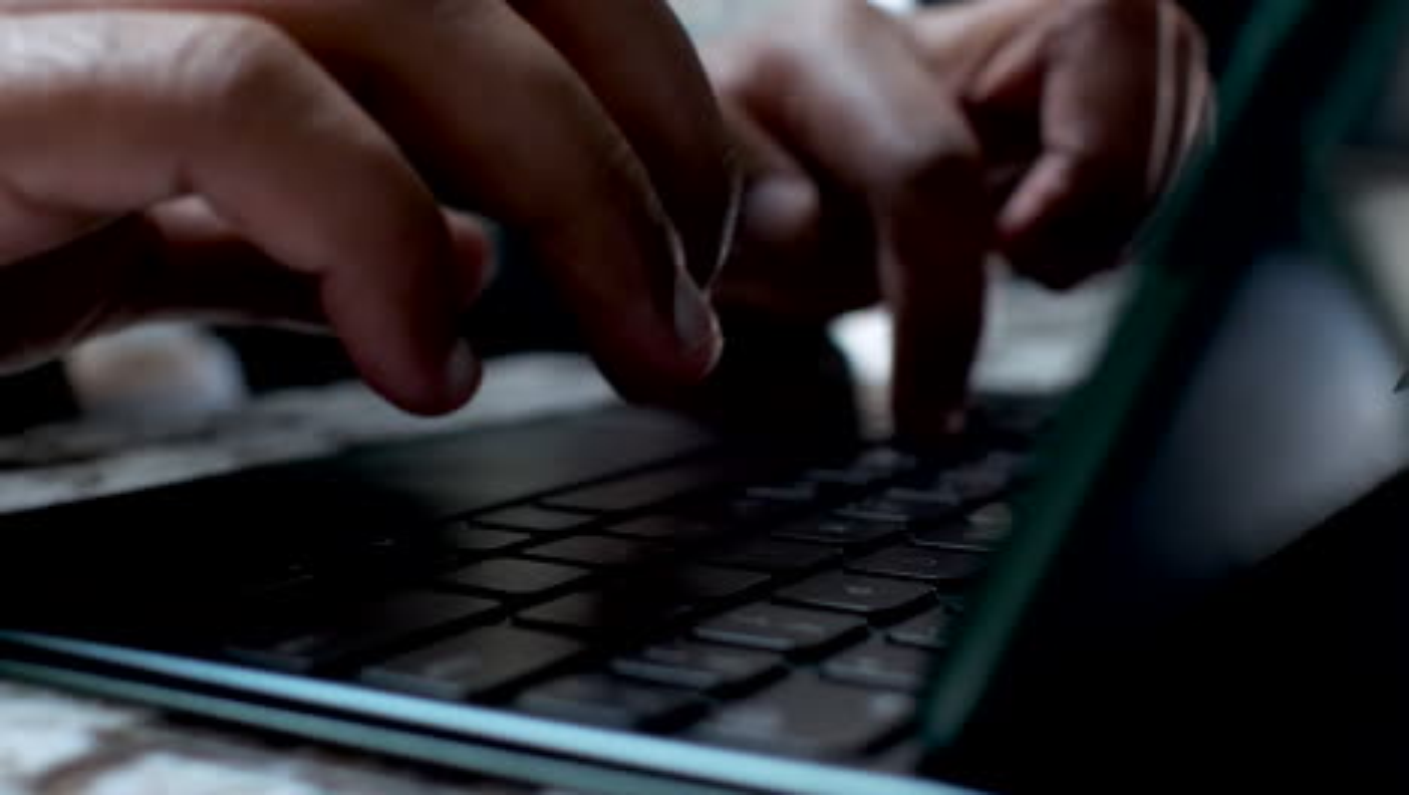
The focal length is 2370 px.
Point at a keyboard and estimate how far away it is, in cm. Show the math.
Pixel: (666, 600)
Endpoints: (152, 645), (982, 564)
Size in the image = sqrt((982 - 152)^2 + (645 - 564)^2) = 834 px
Real size ≈ 13.0 cm
Depth = focal length * real size / size in the image = 2370 * 13.0 / 834 = 36.9 cm
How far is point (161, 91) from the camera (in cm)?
40.0
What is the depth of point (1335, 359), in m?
0.301
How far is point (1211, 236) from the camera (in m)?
0.290
